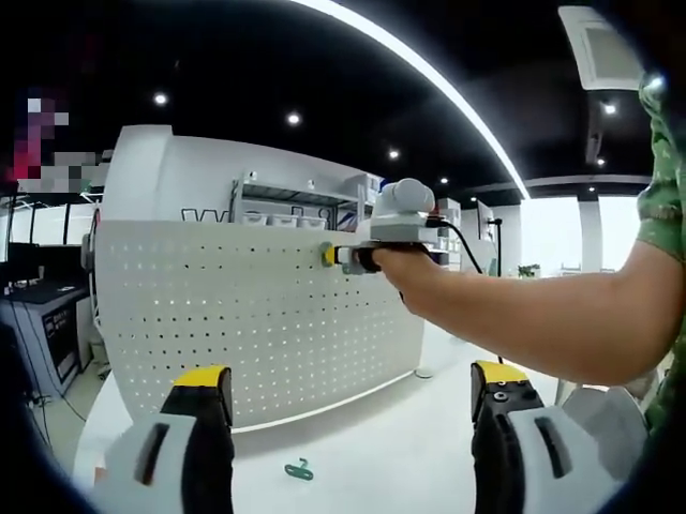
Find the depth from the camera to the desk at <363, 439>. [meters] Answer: 0.315 m
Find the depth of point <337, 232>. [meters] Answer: 0.413 m
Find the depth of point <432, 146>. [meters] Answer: 3.167 m
